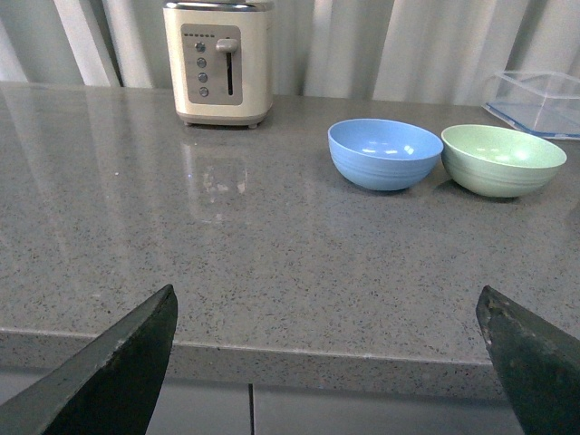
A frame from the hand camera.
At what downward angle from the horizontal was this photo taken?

Approx. 32°

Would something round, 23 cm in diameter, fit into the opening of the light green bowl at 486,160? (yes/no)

No

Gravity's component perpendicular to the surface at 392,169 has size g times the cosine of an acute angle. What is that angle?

Approx. 76°

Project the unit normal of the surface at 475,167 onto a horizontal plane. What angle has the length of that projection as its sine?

Approx. 75°

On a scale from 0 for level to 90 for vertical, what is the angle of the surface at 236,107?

Approx. 90°

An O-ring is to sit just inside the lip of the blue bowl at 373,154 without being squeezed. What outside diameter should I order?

Approx. 13 cm

